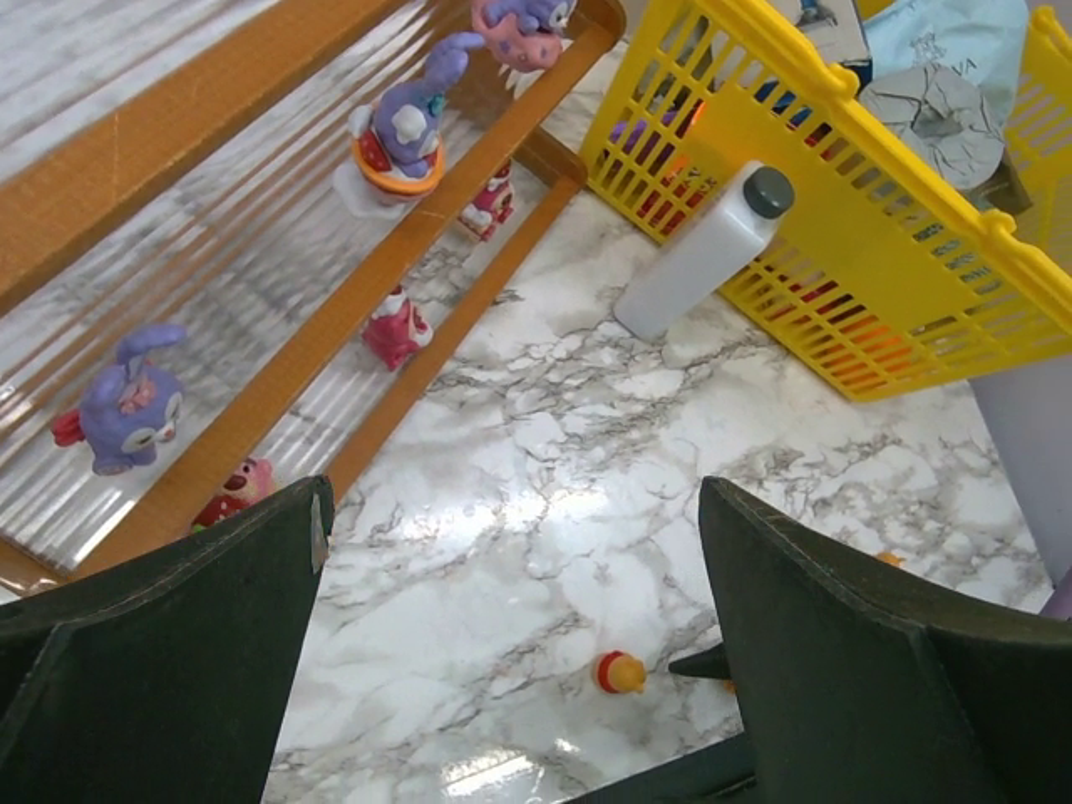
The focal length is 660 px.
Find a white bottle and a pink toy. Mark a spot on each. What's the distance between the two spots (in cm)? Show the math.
White bottle: at (727, 233), depth ≈ 45.9 cm
Pink toy: at (396, 334), depth ≈ 43.5 cm
Gap in the image plane ≈ 23.9 cm
Depth gap = 45.9 - 43.5 = 2.4 cm
Distance = √(gap in the image plane² + depth gap²) = √(23.9² + 2.4²) = 24.0 cm
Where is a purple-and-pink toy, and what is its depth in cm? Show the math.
Pixel: (128, 409)
Opposite edges: (102, 371), (175, 430)
Size in pixels = √((175 - 102)² + (430 - 371)²) = 94 px
True size ≈ 3.4 cm
Depth = focal length × true size / size in pixels = 660 × 3.4 / 94 = 23.9 cm
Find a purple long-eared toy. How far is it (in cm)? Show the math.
Pixel: (407, 116)
Opposite edges: (392, 161), (447, 36)
Size in pixels = √((447 - 392)² + (161 - 36)²) = 137 px
True size ≈ 5.8 cm
Depth = focal length × true size / size in pixels = 660 × 5.8 / 137 = 27.9 cm
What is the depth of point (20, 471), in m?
0.365
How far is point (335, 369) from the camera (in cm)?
47.3
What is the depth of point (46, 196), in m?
0.156
